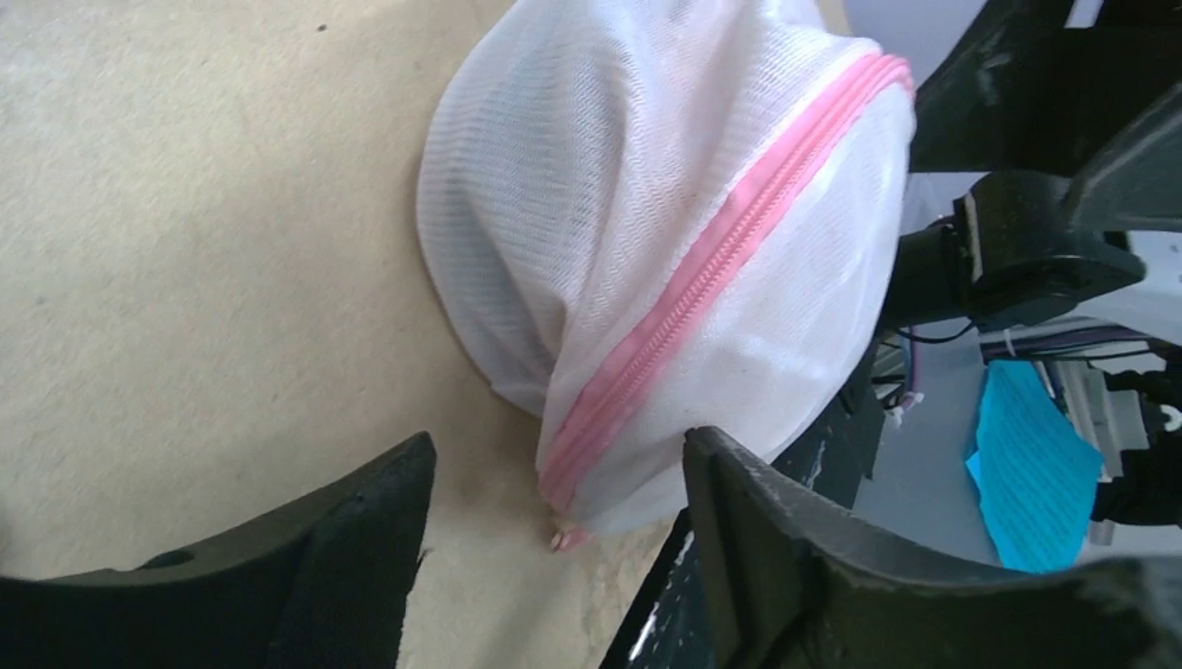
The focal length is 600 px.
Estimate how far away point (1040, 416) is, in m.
0.72
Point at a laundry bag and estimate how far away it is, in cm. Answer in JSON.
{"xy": [662, 180], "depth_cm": 12.3}
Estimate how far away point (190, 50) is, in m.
0.15
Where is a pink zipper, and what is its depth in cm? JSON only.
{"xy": [770, 187], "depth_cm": 11.2}
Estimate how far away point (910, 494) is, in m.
0.45
